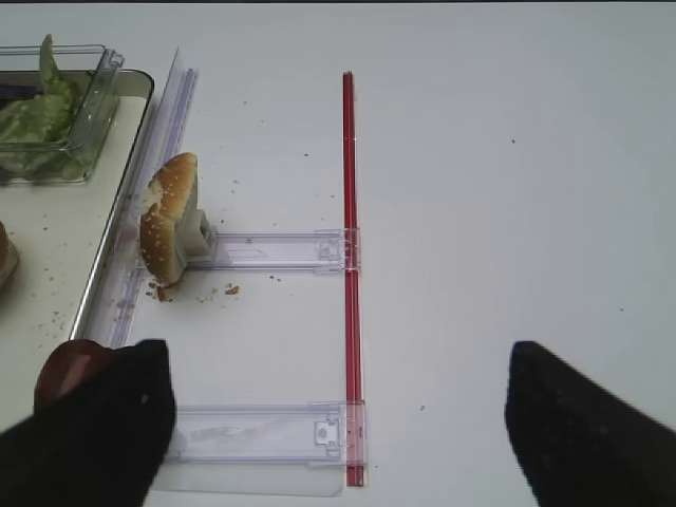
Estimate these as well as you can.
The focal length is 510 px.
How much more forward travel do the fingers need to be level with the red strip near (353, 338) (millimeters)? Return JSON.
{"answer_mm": 214}
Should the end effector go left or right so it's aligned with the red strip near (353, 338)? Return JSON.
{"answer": "right"}
